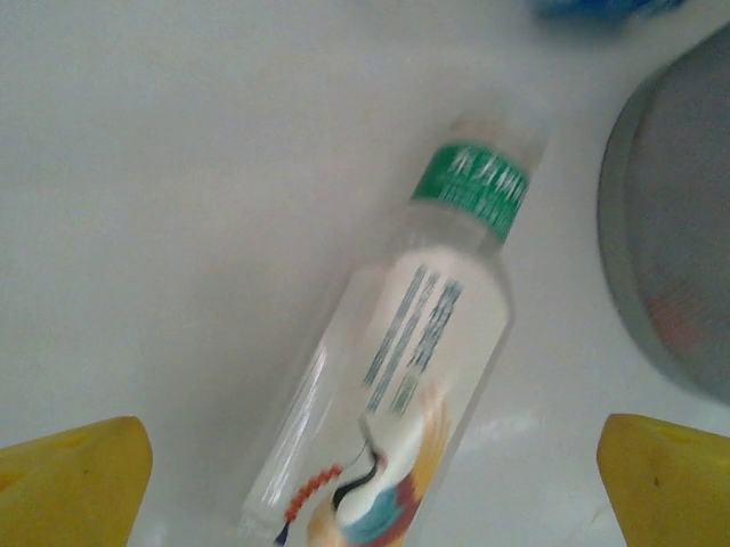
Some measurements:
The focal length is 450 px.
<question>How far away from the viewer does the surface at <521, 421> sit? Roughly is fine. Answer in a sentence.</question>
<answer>In camera coordinates, the surface at <521, 421> has a depth of 215 millimeters.</answer>
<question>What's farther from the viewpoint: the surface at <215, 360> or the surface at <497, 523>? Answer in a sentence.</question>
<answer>Seen from the camera, of the surface at <215, 360> and the surface at <497, 523> the further one is the surface at <497, 523>.</answer>
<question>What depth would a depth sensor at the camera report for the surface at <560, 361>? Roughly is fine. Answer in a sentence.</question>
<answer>The range from the camera to the surface at <560, 361> is 223 millimeters.</answer>
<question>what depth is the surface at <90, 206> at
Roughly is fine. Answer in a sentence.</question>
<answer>The photo places the surface at <90, 206> at a depth of 169 millimeters.</answer>
